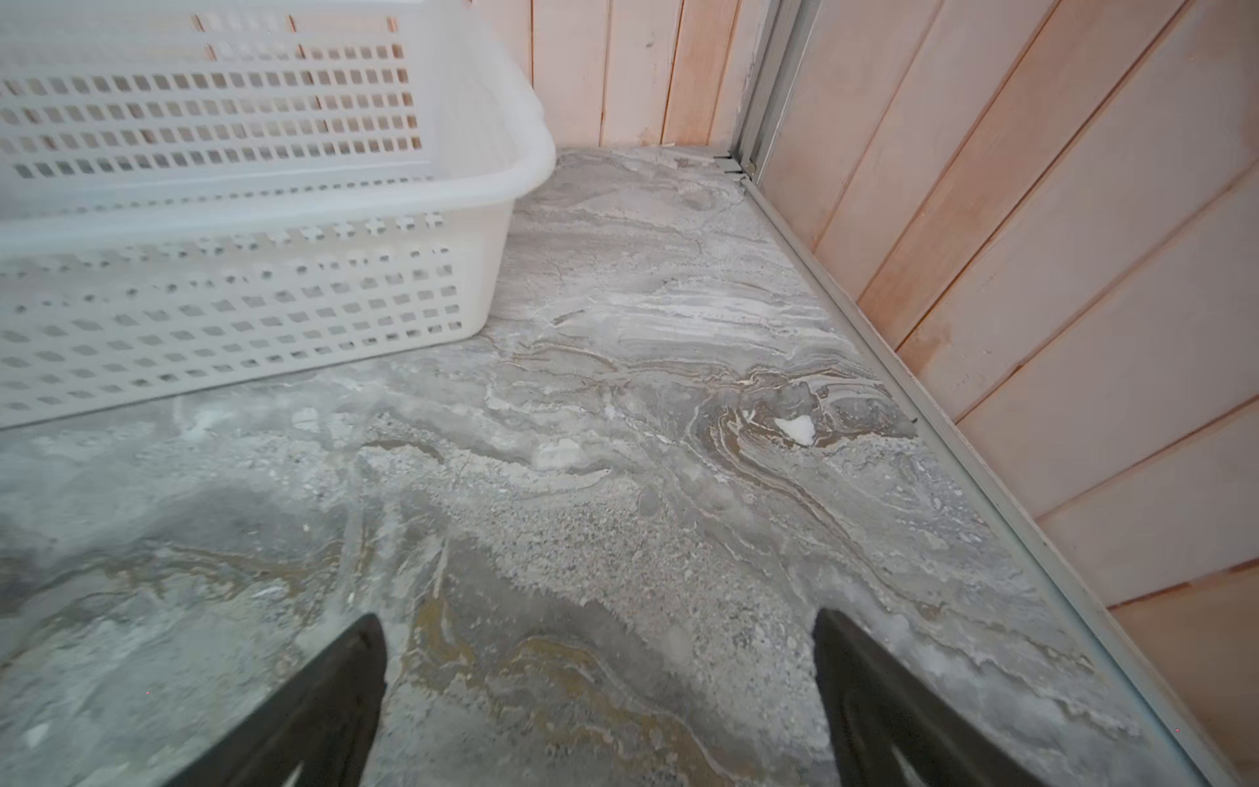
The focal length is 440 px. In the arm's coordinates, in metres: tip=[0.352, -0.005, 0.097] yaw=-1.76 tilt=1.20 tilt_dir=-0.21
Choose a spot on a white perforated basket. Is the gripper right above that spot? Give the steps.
White perforated basket: pixel (269, 168)
Where the gripper would land: (593, 710)
Error right in the image ≈ -0.247 m
Error up in the image ≈ 0.301 m
Image right, in the arm's axes = (cos(yaw), sin(yaw)) = (cos(-1.76), sin(-1.76)) = (-0.188, -0.982)
Image up, in the arm's axes = (-sin(yaw), cos(yaw)) = (0.982, -0.188)
Move = error right · image right + error up · image up = -0.247 · (-0.188, -0.982) + 0.301 · (0.982, -0.188) = (0.342, 0.186) m
New position = tip + move = (0.352, -0.005) + (0.342, 0.186) = (0.694, 0.181) m
Distance to move = √(0.342² + 0.186²) = 0.389 m
Lined up (within 0.02 m)? 0.389 ≥ 0.02, so no
